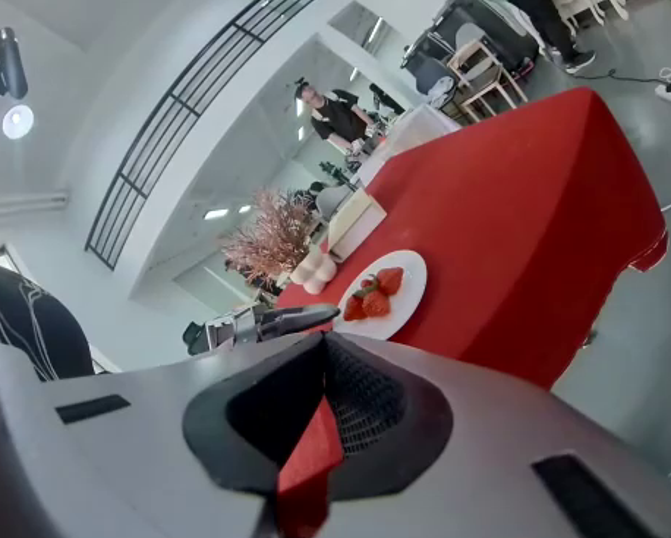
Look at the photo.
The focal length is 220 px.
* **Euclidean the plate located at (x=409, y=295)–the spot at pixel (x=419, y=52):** 3.2 m.
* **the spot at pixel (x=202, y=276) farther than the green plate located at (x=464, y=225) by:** Not in view.
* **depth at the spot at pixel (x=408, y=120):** 1.3 m.
